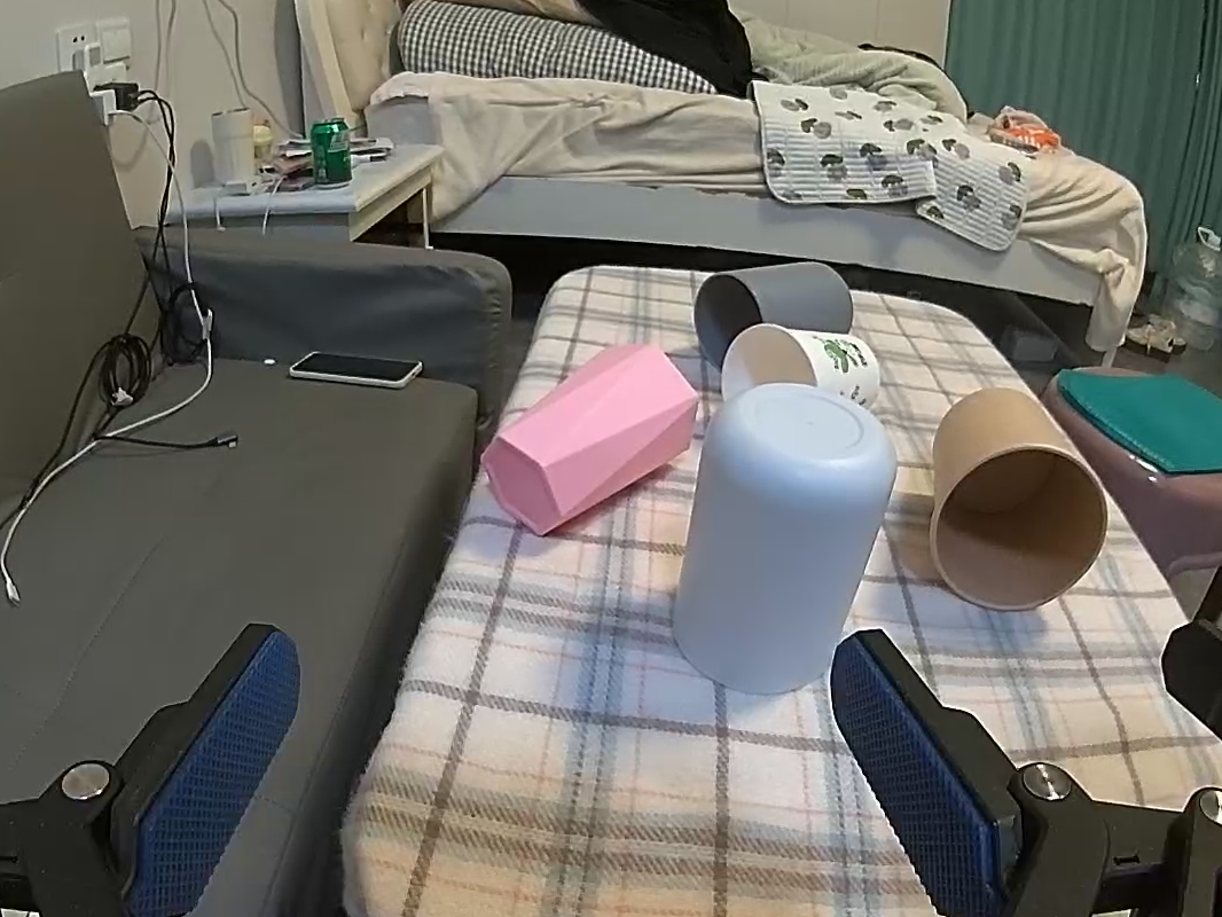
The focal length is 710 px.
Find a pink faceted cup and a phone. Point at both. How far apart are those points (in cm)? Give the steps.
Pink faceted cup: pixel (590, 441), depth ≈ 31.5 cm
Phone: pixel (355, 369), depth ≈ 86.9 cm
Offset in the image plane ≈ 29.0 cm
Depth offset = 86.9 − 31.5 = 55.4 cm
Straight-line distance = √(offset in the image plane² + depth offset²) = √(29.0² + 55.4²) = 62.5 cm
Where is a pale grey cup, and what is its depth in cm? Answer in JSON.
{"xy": [780, 533], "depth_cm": 21.6}
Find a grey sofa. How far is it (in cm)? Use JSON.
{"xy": [17, 481], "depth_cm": 61.0}
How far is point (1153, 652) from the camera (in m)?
0.25
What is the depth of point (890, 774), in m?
0.09
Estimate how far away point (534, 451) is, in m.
0.30
